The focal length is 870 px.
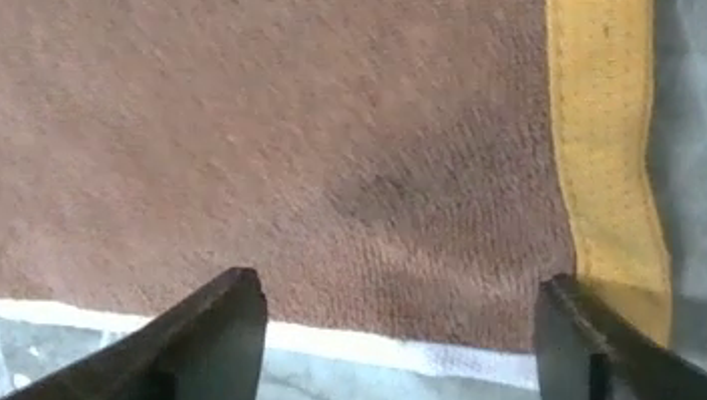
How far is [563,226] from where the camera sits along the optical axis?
5.78 inches

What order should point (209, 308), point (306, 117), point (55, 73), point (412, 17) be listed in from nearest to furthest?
point (209, 308)
point (412, 17)
point (306, 117)
point (55, 73)

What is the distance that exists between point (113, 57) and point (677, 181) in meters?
0.121

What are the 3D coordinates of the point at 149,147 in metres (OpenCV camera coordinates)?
(-0.044, -0.012, 0.196)

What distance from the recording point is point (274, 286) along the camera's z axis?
190 millimetres

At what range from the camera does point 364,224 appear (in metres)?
0.171

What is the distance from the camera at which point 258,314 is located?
152 mm

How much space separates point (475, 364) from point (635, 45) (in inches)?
2.77

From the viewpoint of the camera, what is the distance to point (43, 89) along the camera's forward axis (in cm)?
20.8

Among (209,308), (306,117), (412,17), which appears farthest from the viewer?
(306,117)

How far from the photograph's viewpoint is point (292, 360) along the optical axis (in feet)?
0.638

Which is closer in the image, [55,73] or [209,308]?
[209,308]

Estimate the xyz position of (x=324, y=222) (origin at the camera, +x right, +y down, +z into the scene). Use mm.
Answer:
(-5, 4, 176)

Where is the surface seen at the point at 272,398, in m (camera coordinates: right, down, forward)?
(-0.018, 0.045, 0.203)

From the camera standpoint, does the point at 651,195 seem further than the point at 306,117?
No

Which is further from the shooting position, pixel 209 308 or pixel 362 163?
pixel 362 163

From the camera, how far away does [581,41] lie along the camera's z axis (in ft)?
0.439

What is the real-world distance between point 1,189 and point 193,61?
81mm

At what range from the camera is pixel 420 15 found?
14.8 centimetres

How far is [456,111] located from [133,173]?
0.085 meters

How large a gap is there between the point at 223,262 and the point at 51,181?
0.176 ft

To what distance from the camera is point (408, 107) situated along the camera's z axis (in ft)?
0.511

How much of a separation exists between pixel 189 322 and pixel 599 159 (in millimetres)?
69
